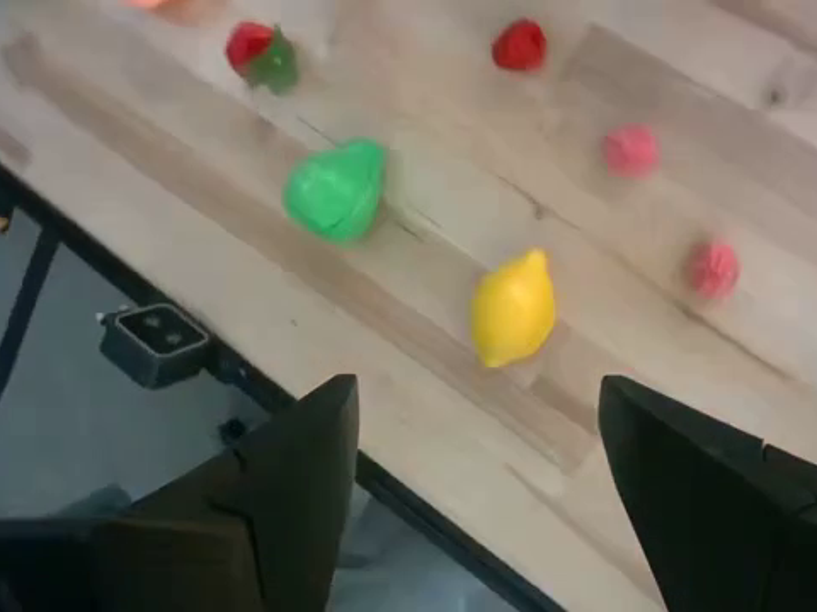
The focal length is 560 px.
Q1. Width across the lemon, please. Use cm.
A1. 4.4

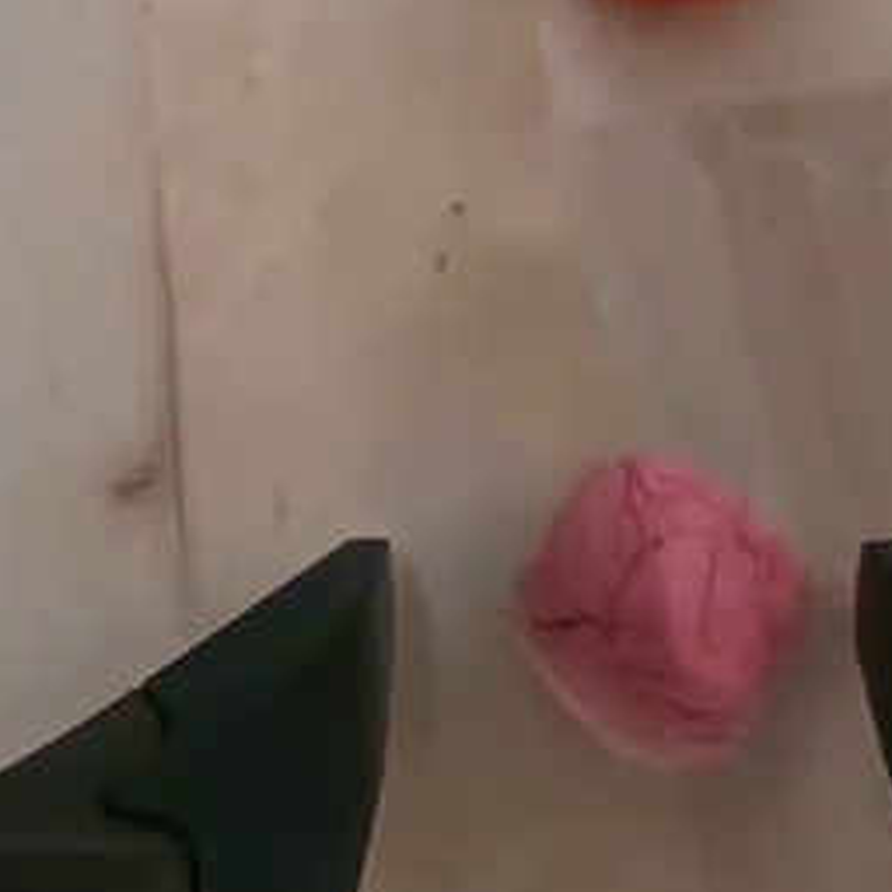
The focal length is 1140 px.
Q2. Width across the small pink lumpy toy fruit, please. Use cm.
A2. 2.4

